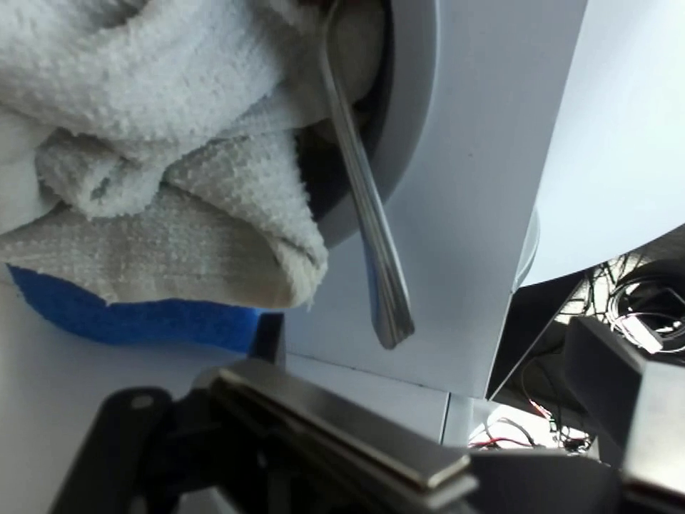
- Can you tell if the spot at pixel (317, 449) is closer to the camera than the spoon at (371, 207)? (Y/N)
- Y
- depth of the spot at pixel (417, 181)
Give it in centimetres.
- The depth is 16.1 cm.
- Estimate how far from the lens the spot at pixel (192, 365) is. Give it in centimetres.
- Approximately 22.5 cm.
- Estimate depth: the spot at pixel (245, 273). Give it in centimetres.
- That's 17.2 cm.
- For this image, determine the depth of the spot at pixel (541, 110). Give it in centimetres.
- Somewhere near 13.8 cm.
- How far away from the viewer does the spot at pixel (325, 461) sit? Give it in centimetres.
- Approximately 8.5 cm.
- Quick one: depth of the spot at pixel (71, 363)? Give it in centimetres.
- Somewhere near 22.5 cm.
